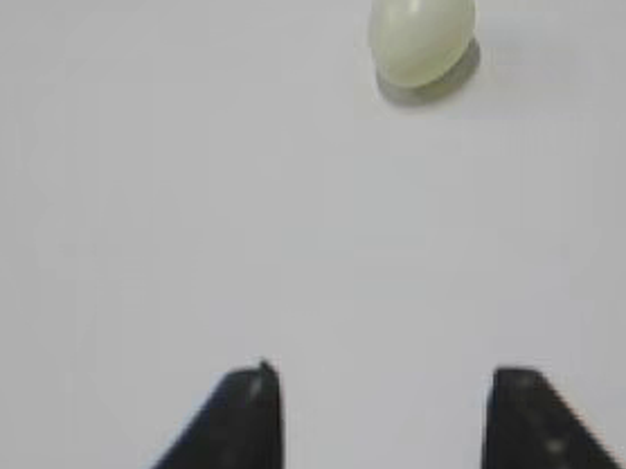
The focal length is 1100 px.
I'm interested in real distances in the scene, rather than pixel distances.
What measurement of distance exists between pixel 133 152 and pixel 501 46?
6.49 inches

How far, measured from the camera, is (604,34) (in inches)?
18.68

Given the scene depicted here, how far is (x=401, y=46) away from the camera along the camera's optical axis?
1.453 ft

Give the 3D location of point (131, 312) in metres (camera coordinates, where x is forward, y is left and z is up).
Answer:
(0.416, 0.067, -0.028)

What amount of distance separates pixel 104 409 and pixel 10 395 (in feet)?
0.117

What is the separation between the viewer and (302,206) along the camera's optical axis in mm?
437

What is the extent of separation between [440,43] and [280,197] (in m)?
0.090

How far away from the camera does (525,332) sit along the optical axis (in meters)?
0.386

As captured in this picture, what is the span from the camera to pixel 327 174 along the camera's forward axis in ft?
1.463

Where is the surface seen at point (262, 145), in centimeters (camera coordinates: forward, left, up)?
(46.1, 2.1, 3.7)

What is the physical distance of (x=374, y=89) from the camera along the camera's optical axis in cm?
47.3

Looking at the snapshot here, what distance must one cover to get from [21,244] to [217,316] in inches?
3.57

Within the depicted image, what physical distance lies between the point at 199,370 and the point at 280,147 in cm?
10.8

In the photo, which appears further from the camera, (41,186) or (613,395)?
(41,186)

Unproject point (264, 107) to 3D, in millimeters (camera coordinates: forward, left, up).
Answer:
(476, 21, 55)

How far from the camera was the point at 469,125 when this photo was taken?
0.452 m

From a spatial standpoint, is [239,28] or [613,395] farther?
[239,28]

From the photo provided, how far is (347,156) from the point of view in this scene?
451mm

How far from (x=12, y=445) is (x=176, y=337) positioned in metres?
0.065

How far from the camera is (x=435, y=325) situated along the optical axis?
39.2 cm
